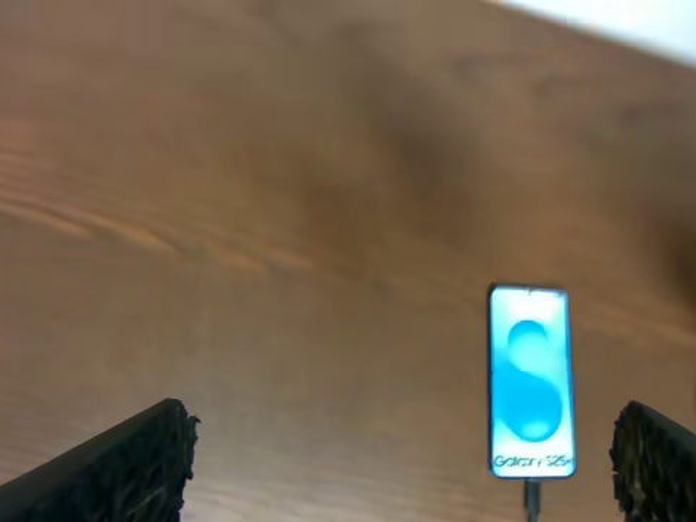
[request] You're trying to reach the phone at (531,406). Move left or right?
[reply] Right
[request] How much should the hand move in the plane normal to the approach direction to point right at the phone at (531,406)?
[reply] Right 10.4 centimeters, down 21.2 centimeters
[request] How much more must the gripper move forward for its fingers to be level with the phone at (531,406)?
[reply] About 23.2 centimeters
